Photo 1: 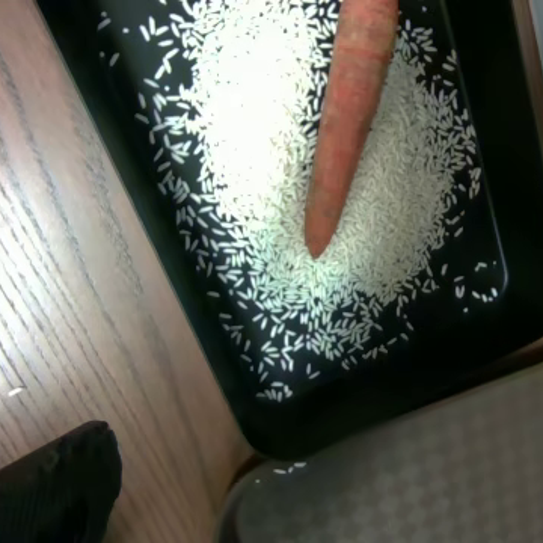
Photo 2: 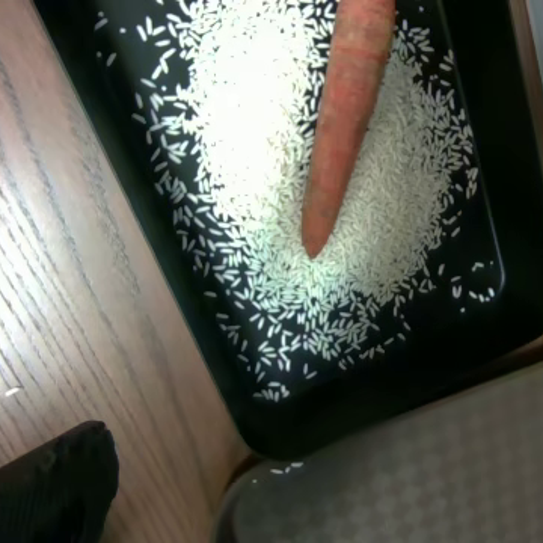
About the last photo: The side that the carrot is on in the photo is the right.
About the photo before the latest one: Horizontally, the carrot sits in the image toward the right.
